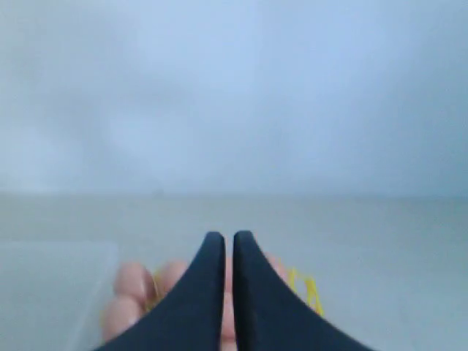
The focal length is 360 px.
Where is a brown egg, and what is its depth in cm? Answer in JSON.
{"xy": [124, 311], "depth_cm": 33.2}
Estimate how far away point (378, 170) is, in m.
0.586
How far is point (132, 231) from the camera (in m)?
0.541
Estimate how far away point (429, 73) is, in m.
0.502
